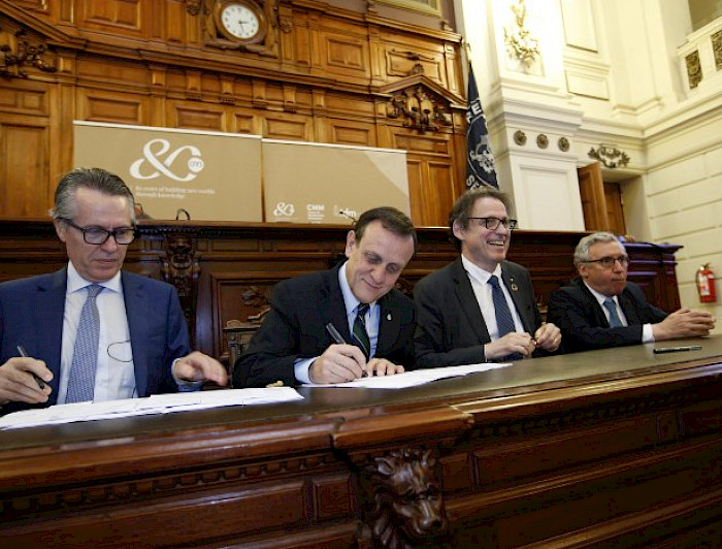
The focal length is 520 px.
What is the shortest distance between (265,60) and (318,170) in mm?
1432

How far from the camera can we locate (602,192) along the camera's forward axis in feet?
20.2

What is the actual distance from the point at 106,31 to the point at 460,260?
4360 mm

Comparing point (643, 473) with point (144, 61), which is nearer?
point (643, 473)

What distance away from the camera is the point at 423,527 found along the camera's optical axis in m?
0.65

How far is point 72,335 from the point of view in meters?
1.54

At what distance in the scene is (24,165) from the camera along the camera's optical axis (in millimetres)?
4406

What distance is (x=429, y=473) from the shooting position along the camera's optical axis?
69cm

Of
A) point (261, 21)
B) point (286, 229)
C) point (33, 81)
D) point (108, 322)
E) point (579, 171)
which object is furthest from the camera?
point (579, 171)

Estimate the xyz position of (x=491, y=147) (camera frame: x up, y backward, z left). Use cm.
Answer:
(147, -597, -150)

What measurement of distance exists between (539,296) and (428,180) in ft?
8.70

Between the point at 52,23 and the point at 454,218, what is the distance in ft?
14.3

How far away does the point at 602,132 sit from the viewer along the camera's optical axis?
6836 millimetres

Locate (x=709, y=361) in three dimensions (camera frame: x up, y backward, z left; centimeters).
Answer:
(-18, -108, -73)

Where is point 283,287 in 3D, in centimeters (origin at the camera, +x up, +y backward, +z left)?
(-4, -177, 27)

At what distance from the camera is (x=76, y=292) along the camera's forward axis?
1.60 m

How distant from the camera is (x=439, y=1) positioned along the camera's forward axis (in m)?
6.42

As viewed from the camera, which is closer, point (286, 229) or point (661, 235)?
point (286, 229)

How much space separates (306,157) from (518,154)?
99.9 inches

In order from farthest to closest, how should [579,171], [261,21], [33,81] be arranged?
[579,171] → [261,21] → [33,81]

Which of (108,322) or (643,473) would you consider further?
(108,322)

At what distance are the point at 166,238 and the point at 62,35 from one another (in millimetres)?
3089

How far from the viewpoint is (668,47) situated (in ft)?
22.4
